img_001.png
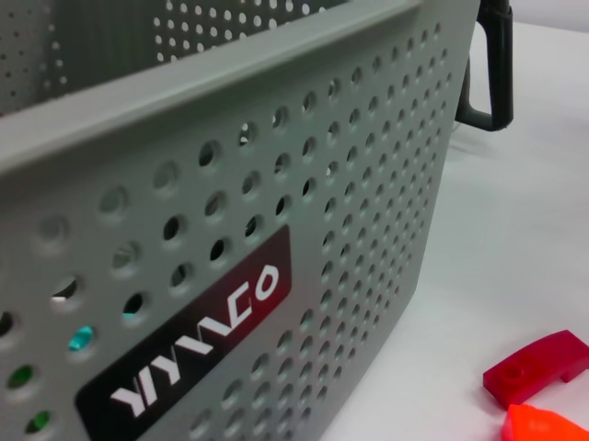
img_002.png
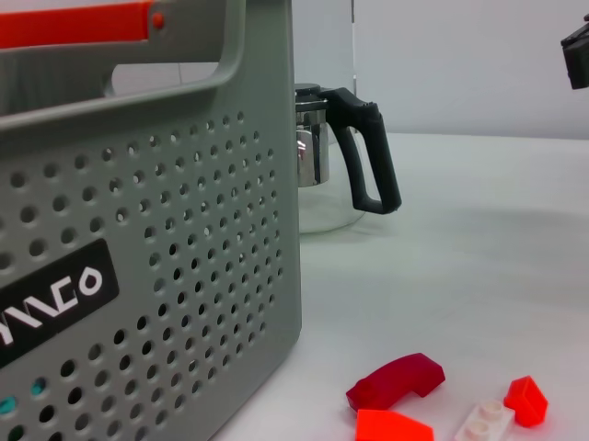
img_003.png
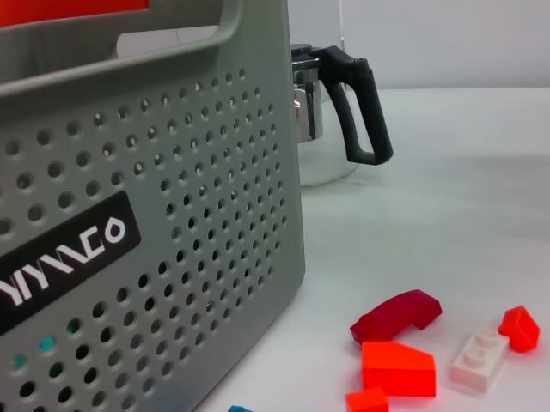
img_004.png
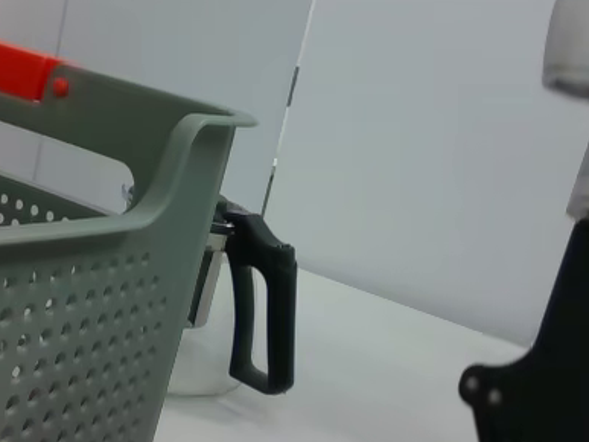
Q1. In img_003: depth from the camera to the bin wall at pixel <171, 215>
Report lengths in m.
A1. 0.206m

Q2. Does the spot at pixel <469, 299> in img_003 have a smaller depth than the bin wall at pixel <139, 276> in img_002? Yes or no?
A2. no

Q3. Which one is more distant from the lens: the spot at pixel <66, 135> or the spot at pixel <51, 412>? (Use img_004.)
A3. the spot at pixel <66, 135>

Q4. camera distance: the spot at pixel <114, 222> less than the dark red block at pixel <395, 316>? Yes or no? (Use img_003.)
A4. yes

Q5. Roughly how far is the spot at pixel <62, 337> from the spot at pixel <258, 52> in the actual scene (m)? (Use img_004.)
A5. 0.618m

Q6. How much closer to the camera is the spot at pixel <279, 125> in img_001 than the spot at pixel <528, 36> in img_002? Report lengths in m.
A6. 0.621m

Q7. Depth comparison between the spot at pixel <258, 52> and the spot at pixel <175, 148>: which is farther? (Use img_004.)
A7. the spot at pixel <258, 52>

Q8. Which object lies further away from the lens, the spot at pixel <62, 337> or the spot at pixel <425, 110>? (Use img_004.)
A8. the spot at pixel <425, 110>

